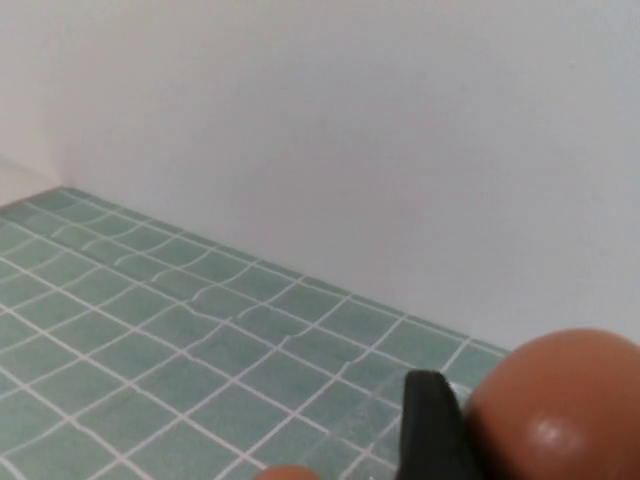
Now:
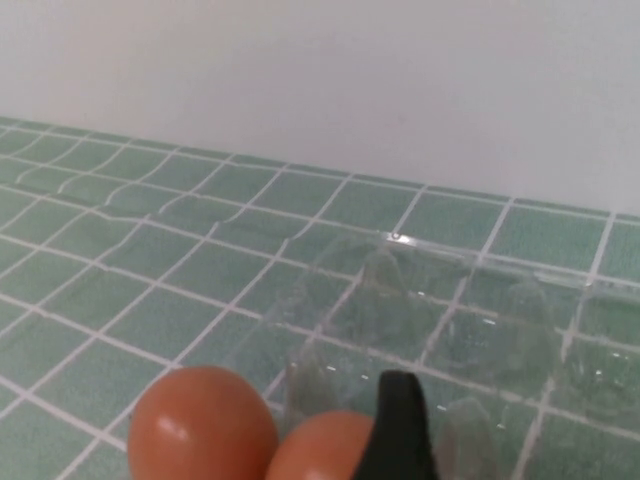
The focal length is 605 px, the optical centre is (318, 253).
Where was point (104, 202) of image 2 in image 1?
[192, 298]
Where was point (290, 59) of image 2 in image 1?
[373, 214]
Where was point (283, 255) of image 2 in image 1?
[342, 376]
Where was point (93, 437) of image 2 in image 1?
out of view
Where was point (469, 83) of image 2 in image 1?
[520, 266]
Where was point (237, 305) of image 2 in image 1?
[301, 413]
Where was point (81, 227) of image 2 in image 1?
[171, 317]
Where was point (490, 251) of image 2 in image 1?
hidden
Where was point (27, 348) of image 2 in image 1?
[123, 417]
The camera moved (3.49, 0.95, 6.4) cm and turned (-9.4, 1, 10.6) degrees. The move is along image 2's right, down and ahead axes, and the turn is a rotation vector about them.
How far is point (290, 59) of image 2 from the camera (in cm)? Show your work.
Same point in image 1: (373, 214)
Lens distortion: small
Corrected for the turn = (373, 214) rotated by (9.4, -1, -10.6) degrees = (346, 104)
Shift in x = 346 - 290 = 56 px
Pixels from centre = 346 - 318 = 28 px
Depth = (focal length · move right - pixels from centre · move ahead) / shift = (605 · 3.49 - 28 · 6.4) / 56 = (2111.45 - 179.2) / 56 = 1932.25 / 56 = 34.5 cm
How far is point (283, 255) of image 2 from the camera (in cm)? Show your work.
Same point in image 1: (342, 376)
Lens distortion: small
Corrected for the turn = (342, 376) rotated by (9.4, -1, -10.6) degrees = (344, 270)
Shift in x = 344 - 283 = 61 px
Pixels from centre = 344 - 318 = 26 px
Depth = (focal length · move right - pixels from centre · move ahead) / shift = (605 · 3.49 - 26 · 6.4) / 61 = (2111.45 - 166.4) / 61 = 1945.05 / 61 = 31.9 cm
